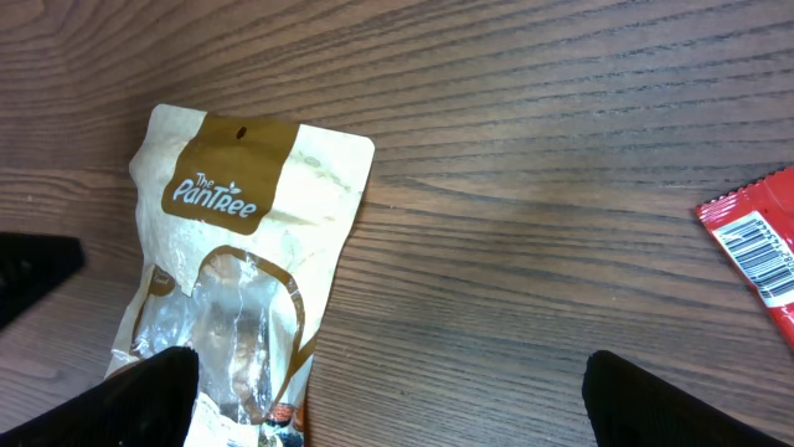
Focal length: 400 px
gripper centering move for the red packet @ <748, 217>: 0.133 m to the right, 0.011 m up.
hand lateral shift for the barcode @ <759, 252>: 0.136 m to the right.
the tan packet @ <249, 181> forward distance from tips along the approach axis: 0.138 m.
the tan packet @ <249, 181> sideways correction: 0.080 m to the left.
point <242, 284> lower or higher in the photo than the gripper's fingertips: Higher.
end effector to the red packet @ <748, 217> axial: 0.065 m.
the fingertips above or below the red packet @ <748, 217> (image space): Below.
